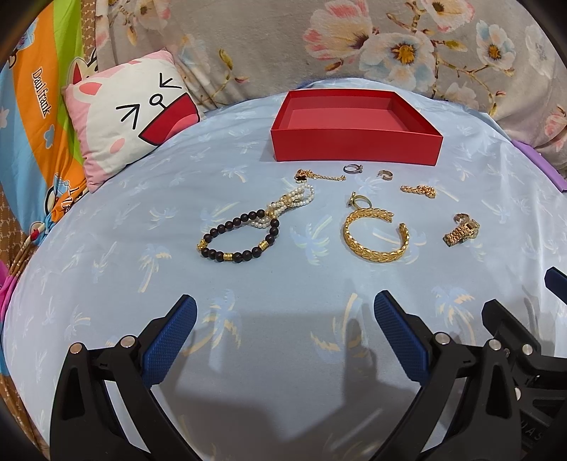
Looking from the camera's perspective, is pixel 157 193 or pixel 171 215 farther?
pixel 157 193

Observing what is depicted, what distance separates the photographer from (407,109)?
31.8cm

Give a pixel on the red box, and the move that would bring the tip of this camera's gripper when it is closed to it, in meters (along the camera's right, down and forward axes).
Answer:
[356, 141], offset (0.093, -0.148, 0.122)

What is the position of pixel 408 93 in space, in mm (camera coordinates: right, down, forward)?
(314, -344, 403)

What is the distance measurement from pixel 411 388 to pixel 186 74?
80.7 cm

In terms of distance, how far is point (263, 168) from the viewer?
284mm

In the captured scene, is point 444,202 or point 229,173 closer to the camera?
point 444,202

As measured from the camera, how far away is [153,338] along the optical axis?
0.222 ft

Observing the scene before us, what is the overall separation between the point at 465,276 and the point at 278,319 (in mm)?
155

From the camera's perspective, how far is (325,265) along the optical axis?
0.161m

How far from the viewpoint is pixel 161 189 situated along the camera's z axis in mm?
287

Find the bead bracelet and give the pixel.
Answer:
(239, 235)

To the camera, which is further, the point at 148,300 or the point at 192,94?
the point at 192,94

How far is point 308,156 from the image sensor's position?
28.2 centimetres

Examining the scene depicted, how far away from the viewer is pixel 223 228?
0.650ft

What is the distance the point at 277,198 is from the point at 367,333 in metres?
0.160

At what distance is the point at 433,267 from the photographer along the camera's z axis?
143 mm

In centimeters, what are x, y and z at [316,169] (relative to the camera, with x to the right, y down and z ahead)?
(4.2, -7.7, 26.6)

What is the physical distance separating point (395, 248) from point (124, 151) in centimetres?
53.7

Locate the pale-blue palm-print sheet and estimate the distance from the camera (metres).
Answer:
[106,248], 0.206 metres
